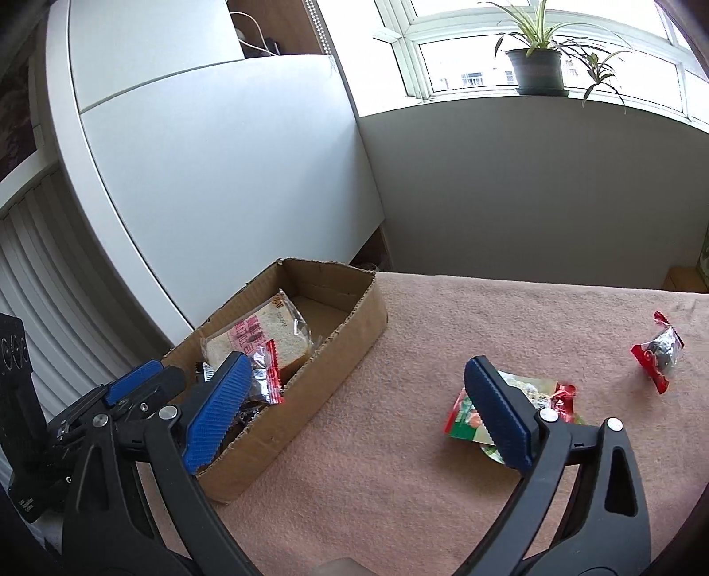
Prompt: between the counter near (465, 488) and the spot at (127, 289) which is further from camera
Answer in a sentence.
Response: Comparing how far the counter near (465, 488) and the spot at (127, 289) are from the camera, the farther is the spot at (127, 289).

Prompt: Now find how far the spot at (291, 488) is from the counter near (465, 488). (in cm) Answer in a sentence.
Response: Taking depth into account, the counter near (465, 488) and the spot at (291, 488) are 13.1cm apart.

Prompt: camera to the spot at (168, 281) distance pls
(in cm) Answer in a sentence.
Response: The distance from the camera to the spot at (168, 281) is 30.1cm.

Prompt: Give me the depth of the spot at (179, 315). (in cm) Tell me briefly.
Response: The spot at (179, 315) appears at a camera distance of 31.1cm.

Prompt: How much distance lies between the spot at (127, 289) and the spot at (168, 281), point to point in cm? Tell me briefly.
Response: The spot at (127, 289) and the spot at (168, 281) are 6.3cm apart.

Prompt: Depth of the spot at (255, 497) from the viewer in cm? Answer in a sentence.
Response: The estimated depth of the spot at (255, 497) from the camera is 16.0cm.

